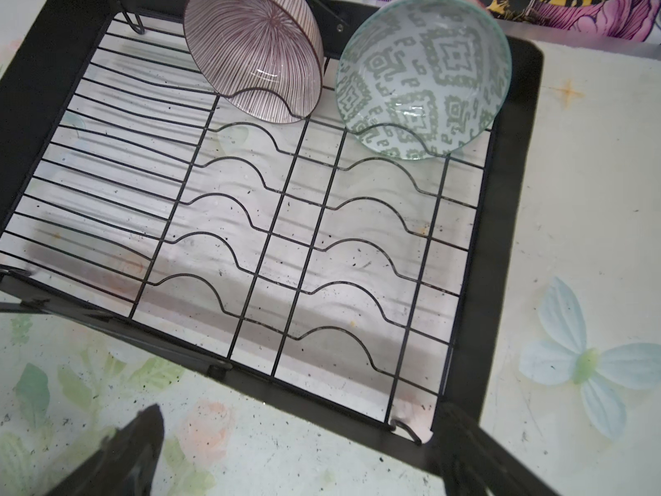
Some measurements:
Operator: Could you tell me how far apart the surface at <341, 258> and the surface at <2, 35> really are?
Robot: about 47.2 centimetres
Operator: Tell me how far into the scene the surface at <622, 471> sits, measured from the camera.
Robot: about 22.7 centimetres
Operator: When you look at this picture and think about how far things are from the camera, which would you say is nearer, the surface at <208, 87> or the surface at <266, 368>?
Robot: the surface at <266, 368>
